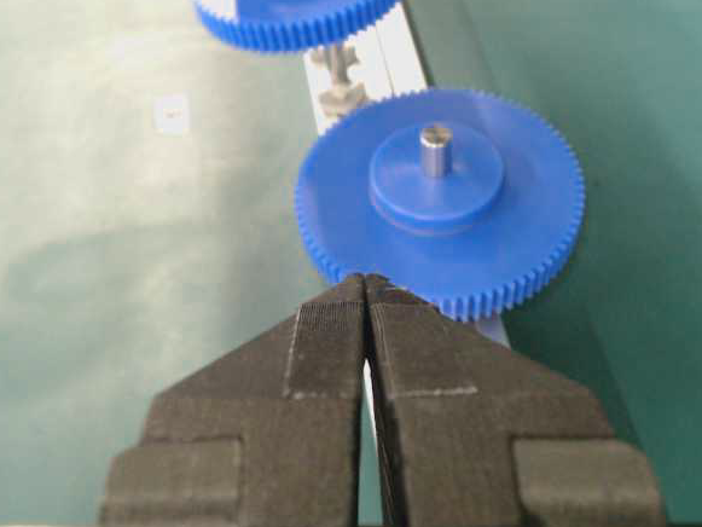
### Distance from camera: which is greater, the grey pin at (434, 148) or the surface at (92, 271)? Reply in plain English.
Between the grey pin at (434, 148) and the surface at (92, 271), the greater distance from the camera belongs to the surface at (92, 271).

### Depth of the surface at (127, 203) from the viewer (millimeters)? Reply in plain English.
The range from the camera to the surface at (127, 203) is 403 millimeters.

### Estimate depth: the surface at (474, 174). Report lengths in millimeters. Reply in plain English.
The surface at (474, 174) appears at a camera distance of 312 millimeters.

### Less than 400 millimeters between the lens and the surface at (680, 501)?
yes

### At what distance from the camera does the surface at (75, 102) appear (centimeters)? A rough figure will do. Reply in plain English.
Looking through the camera, the surface at (75, 102) is about 45 centimeters away.

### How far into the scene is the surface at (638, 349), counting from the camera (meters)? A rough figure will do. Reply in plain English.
Along the camera's viewing axis, the surface at (638, 349) is 0.32 meters out.

